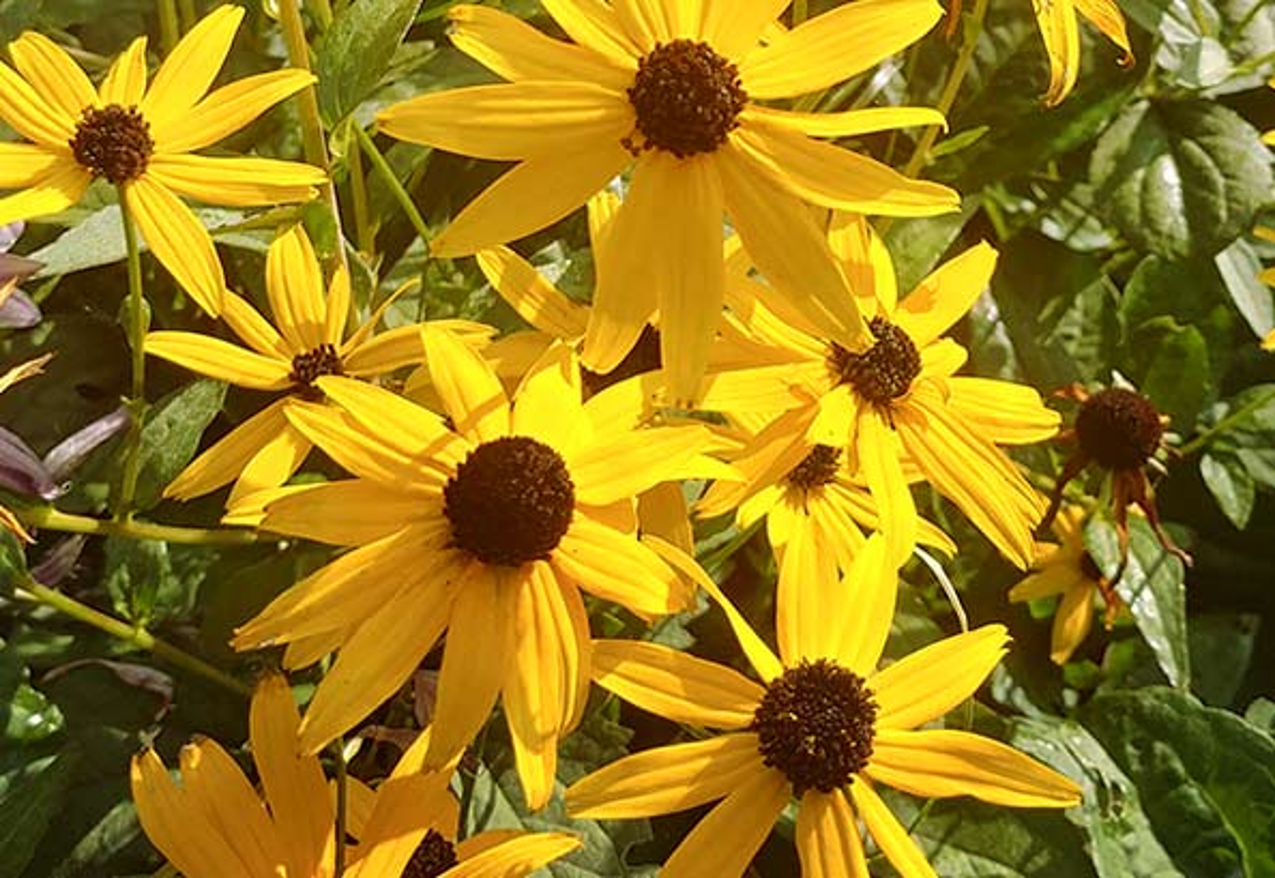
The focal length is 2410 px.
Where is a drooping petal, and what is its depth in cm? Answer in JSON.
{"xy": [966, 769], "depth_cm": 33.3}
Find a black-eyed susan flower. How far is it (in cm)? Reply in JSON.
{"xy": [471, 550], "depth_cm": 31.1}
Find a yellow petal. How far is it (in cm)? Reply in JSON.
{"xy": [838, 172], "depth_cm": 32.2}
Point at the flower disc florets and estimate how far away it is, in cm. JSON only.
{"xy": [816, 726], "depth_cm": 33.2}
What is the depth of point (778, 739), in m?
0.333
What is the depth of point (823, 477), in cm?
36.6
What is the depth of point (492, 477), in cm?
30.9
